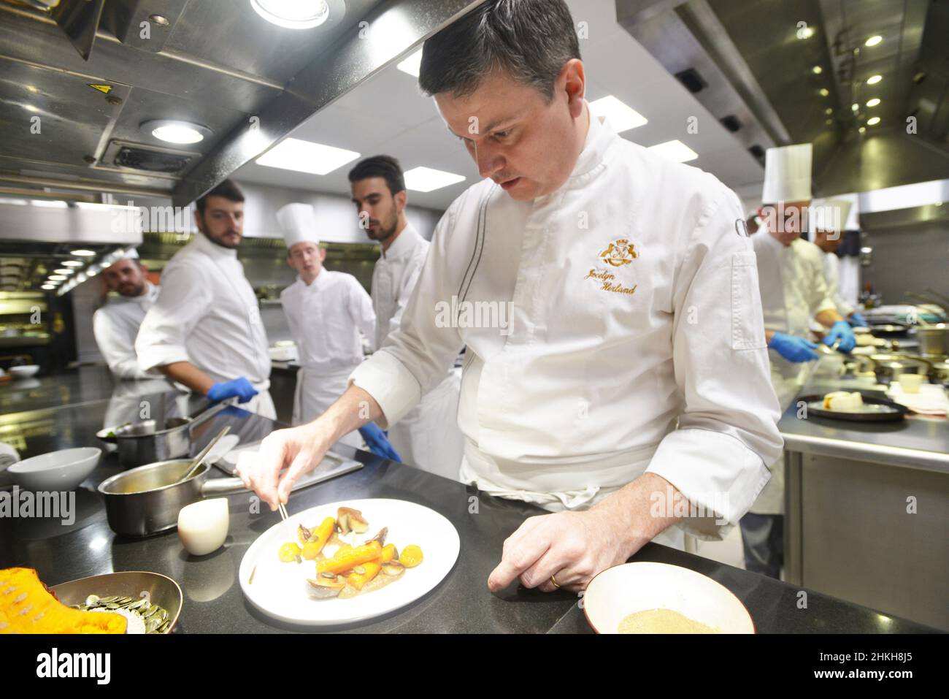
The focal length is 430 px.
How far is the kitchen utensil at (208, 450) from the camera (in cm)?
97.6
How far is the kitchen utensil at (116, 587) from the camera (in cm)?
62.4
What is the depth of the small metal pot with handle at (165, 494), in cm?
81.6
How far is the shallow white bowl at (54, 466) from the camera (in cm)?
97.5
